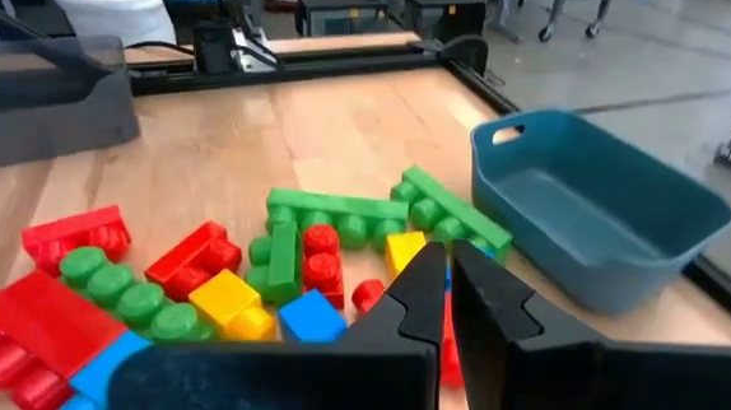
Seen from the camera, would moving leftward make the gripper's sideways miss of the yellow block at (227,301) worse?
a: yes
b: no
b
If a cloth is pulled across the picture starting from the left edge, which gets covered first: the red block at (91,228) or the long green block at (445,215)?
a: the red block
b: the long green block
a
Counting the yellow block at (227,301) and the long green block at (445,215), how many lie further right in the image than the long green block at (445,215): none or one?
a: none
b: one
a
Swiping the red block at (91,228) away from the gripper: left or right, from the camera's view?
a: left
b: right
a
